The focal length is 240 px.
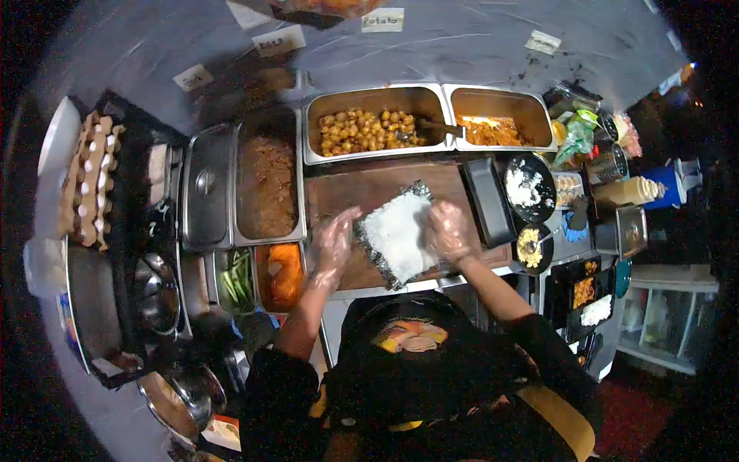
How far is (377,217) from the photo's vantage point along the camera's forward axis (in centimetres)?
55.5

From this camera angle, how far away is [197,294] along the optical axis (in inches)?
19.75

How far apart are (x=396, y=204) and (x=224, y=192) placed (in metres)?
0.406

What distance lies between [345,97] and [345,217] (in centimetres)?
29.8

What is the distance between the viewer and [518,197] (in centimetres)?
56.1

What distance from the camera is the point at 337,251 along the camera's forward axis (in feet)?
1.379

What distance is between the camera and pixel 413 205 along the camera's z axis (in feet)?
1.833

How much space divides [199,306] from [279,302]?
25.1cm

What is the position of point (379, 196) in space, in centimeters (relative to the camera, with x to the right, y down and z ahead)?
(3.2, -5.9, 56.0)

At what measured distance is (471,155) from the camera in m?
0.530

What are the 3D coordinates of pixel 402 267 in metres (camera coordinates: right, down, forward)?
(0.086, 0.107, 0.542)

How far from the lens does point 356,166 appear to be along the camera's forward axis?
22.96 inches

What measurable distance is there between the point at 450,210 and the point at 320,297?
319mm

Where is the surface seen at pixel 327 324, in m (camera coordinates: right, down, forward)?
(-0.195, 0.535, 1.133)

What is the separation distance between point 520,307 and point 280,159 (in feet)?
2.065

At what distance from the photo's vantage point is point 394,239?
0.548 m

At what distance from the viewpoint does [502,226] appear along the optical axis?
0.525 m
